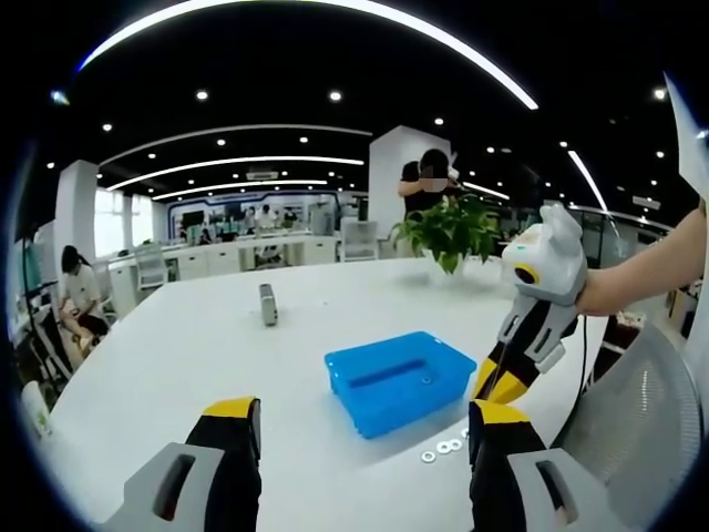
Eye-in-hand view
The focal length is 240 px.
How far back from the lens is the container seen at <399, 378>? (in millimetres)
approx. 323 millimetres
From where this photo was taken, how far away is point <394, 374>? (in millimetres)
approx. 332 millimetres
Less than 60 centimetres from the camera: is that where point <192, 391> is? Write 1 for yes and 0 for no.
1
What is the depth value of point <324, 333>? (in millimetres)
approx. 468 millimetres
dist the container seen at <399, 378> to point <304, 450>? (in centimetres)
approx. 17.4 centimetres
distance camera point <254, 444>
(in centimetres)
approx. 7.1 centimetres
